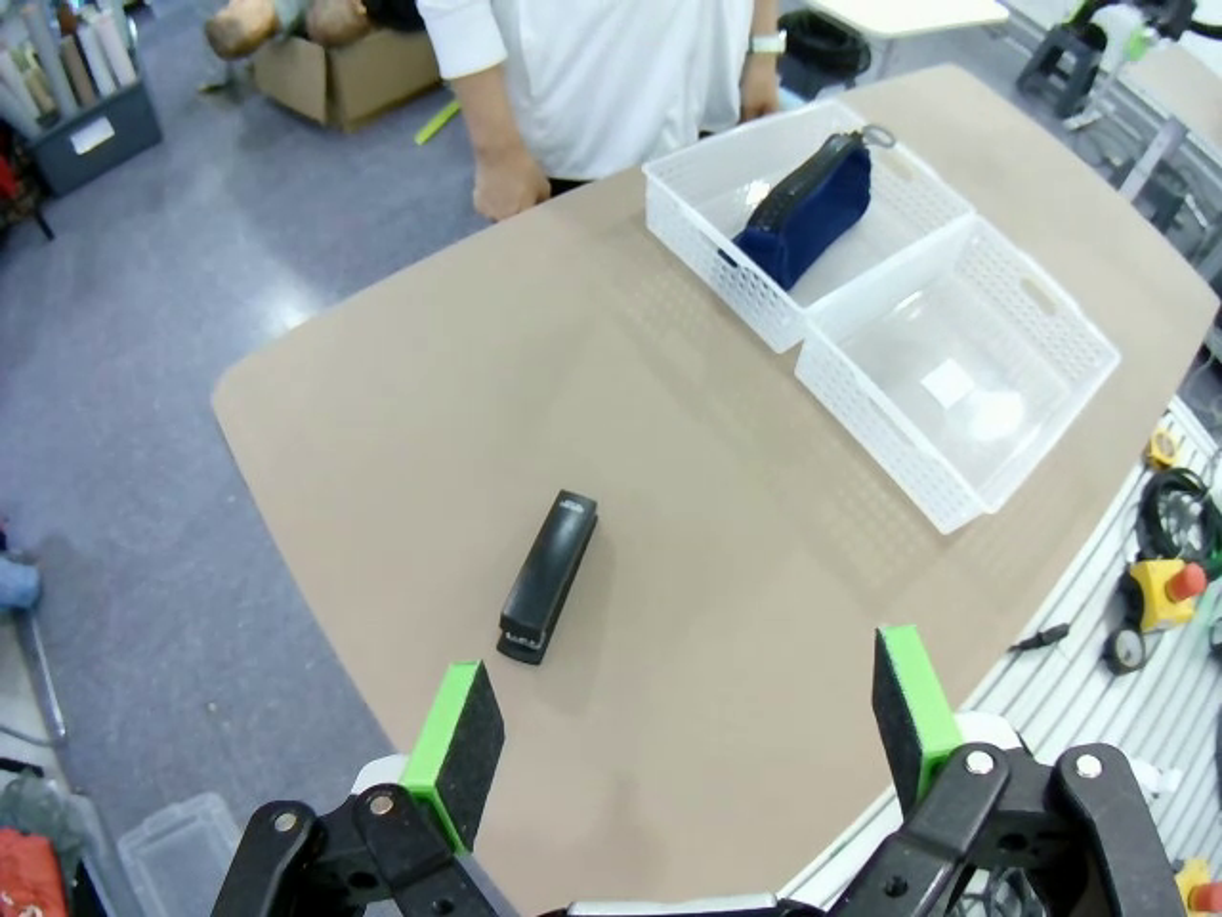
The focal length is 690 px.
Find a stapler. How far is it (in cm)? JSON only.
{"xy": [548, 575], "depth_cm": 44.4}
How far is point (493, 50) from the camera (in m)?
0.67
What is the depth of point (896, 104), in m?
0.84
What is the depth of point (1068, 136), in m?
2.51
